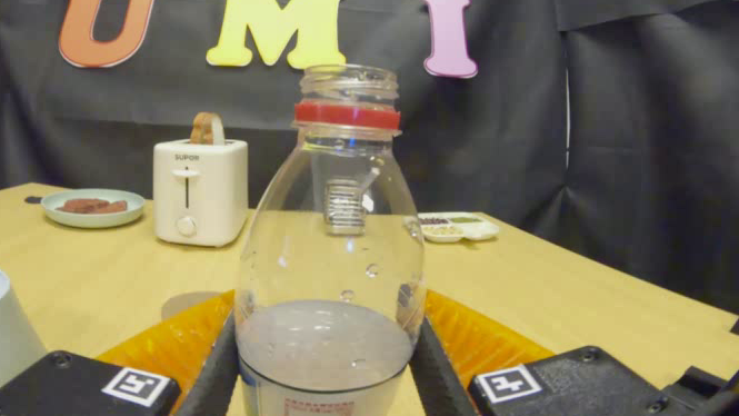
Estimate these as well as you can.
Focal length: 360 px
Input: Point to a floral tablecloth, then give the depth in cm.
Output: no floral tablecloth visible
